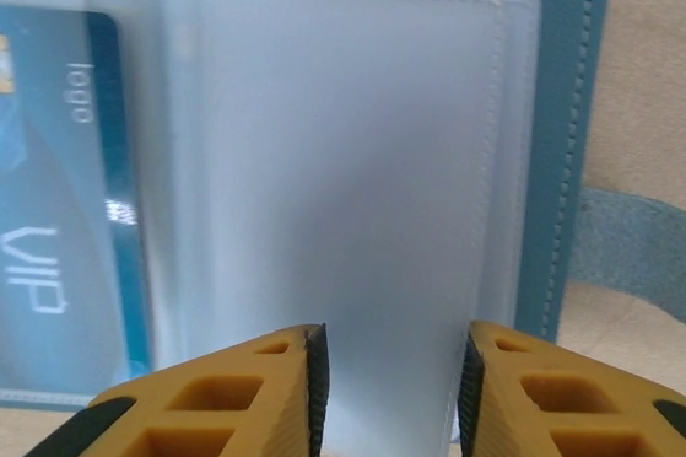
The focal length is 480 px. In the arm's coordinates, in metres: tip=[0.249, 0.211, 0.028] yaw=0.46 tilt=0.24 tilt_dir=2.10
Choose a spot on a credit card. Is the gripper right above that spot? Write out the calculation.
Credit card: at (71, 274)
Where the gripper would land: (393, 337)
Error right in the image: about -0.070 m
Error up in the image: about 0.009 m
Image right, in the arm's axes = (cos(yaw), sin(yaw)) = (cos(0.46), sin(0.46)) = (0.896, 0.444)
Image up, in the arm's axes = (-sin(yaw), cos(yaw)) = (-0.444, 0.896)
Move = error right * image right + error up * image up = -0.070 * (0.896, 0.444) + 0.009 * (-0.444, 0.896) = (-0.067, -0.023) m
New position = tip + move = (0.249, 0.211) + (-0.067, -0.023) = (0.182, 0.188) m
Length of the move = sqrt((-0.067)^2 + (-0.023)^2) = 0.071 m
Lined up (within 0.02 m)? 0.071 >= 0.02, so no
